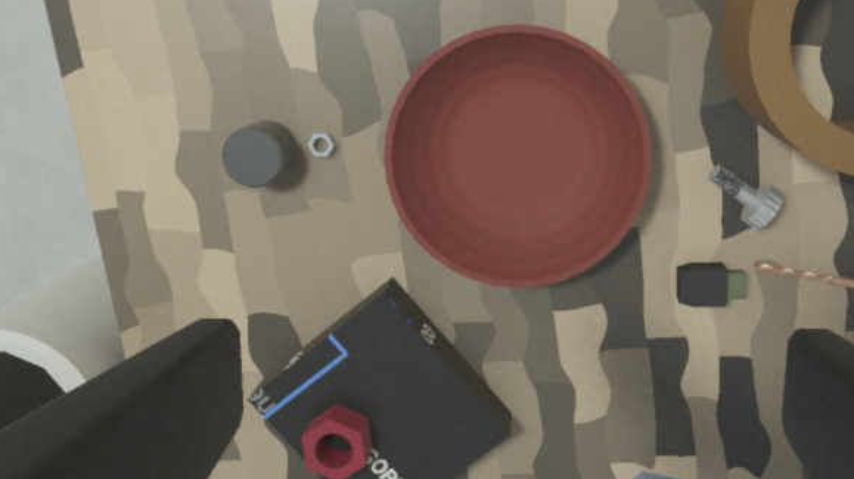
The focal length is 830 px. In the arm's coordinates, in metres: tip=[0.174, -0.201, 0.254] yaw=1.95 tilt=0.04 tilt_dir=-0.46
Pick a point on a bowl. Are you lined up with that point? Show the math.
Bowl: pixel (518, 155)
Where the gripper would land: (533, 133)
Gap right in the image ≈ -0.006 m
Gap up in the image ≈ -0.009 m
Image right, in the arm's axes = (cos(yaw), sin(yaw)) = (cos(1.95), sin(1.95)) = (-0.370, 0.929)
Image up, in the arm's axes = (-sin(yaw), cos(yaw)) = (-0.929, -0.370)
Move = gap right * image right + gap up * image up = -0.006 * (-0.370, 0.929) + (-0.009) * (-0.929, -0.370) = (0.011, -0.002) m
New position = tip + move = (0.174, -0.201) + (0.011, -0.002) = (0.185, -0.203) m
Length of the move = sqrt(0.011^2 + (-0.002)^2) = 0.011 m
Lined up (within 0.02 m)? 0.011 < 0.02, so yes
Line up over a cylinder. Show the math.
Cylinder: pixel (258, 154)
Where the gripper would land: (533, 133)
Gap right in the image ≈ -0.112 m
Gap up in the image ≈ -0.007 m
Image right, in the arm's axes = (cos(yaw), sin(yaw)) = (cos(1.95), sin(1.95)) = (-0.370, 0.929)
Image up, in the arm's axes = (-sin(yaw), cos(yaw)) = (-0.929, -0.370)
Move = gap right * image right + gap up * image up = -0.112 * (-0.370, 0.929) + (-0.007) * (-0.929, -0.370) = (0.048, -0.101) m
New position = tip + move = (0.174, -0.201) + (0.048, -0.101) = (0.222, -0.302) m
Length of the move = sqrt(0.048^2 + (-0.101)^2) = 0.112 m
Lined up to begin with (within 0.02 m)? 0.112 >= 0.02, so no
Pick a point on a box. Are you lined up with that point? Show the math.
Box: pixel (397, 398)
Where the gripper would land: (533, 133)
Gap right in the image ≈ -0.058 m
Gap up in the image ≈ -0.115 m
Image right, in the arm's axes = (cos(yaw), sin(yaw)) = (cos(1.95), sin(1.95)) = (-0.370, 0.929)
Image up, in the arm's axes = (-sin(yaw), cos(yaw)) = (-0.929, -0.370)
Move = gap right * image right + gap up * image up = -0.058 * (-0.370, 0.929) + (-0.115) * (-0.929, -0.370) = (0.128, -0.011) m
New position = tip + move = (0.174, -0.201) + (0.128, -0.011) = (0.302, -0.212) m
Length of the move = sqrt(0.128^2 + (-0.011)^2) = 0.128 m
Lined up (within 0.02 m)? 0.128 >= 0.02, so no
